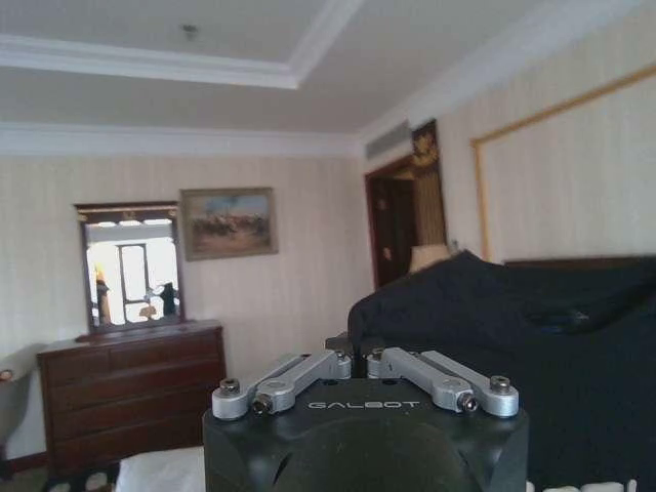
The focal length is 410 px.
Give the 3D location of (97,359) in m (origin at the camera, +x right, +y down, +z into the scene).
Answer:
(-1.505, 0.700, 2.612)

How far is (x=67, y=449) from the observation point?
2526 millimetres

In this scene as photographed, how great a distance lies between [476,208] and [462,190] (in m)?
0.17

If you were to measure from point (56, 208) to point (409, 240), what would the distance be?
2.88m

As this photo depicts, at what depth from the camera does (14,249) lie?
284.3cm

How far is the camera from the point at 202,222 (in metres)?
3.35

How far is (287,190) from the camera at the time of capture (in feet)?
12.00

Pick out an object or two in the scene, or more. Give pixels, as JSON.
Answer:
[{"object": "dark cloth", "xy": [511, 338]}]

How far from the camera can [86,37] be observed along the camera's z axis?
2.07 metres

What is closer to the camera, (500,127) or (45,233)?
(500,127)

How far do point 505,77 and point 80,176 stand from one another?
9.876 ft

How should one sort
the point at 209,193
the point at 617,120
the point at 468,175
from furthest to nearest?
1. the point at 209,193
2. the point at 468,175
3. the point at 617,120

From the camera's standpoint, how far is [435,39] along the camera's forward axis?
2266mm

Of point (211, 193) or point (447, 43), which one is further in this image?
point (211, 193)

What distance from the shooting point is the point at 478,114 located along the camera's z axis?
254.1 centimetres

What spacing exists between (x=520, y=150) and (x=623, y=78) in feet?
1.92

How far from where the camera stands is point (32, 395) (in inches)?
111.06

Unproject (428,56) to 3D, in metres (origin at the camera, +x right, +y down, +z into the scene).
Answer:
(0.608, -1.192, 2.465)
